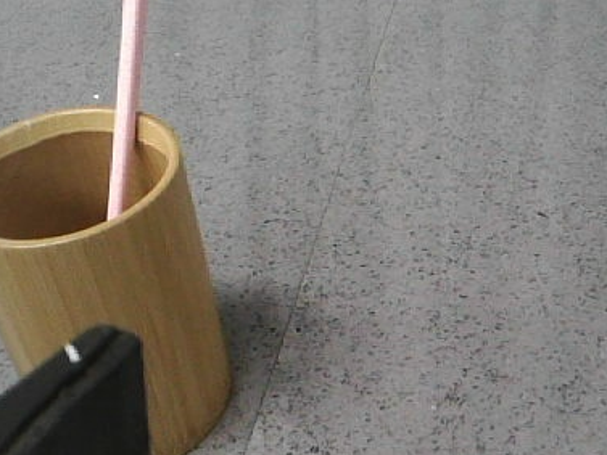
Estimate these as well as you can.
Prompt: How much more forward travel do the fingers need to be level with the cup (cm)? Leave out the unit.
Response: 13.0

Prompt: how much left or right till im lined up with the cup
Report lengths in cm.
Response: 10.6 to the left

